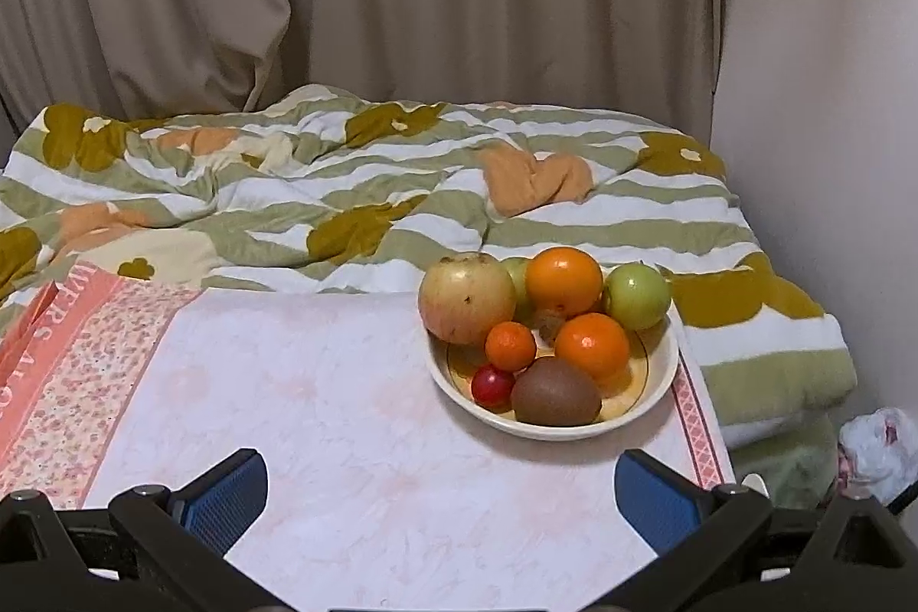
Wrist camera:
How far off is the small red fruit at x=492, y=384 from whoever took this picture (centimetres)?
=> That's 40 cm.
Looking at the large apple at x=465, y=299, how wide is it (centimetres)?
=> That'd be about 7 cm.
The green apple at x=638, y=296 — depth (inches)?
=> Looks like 16 in.
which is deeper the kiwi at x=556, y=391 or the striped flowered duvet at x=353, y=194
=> The striped flowered duvet is farther.
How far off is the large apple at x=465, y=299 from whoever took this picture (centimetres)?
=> About 40 cm.
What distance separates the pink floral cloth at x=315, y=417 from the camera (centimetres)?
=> That's 42 cm.
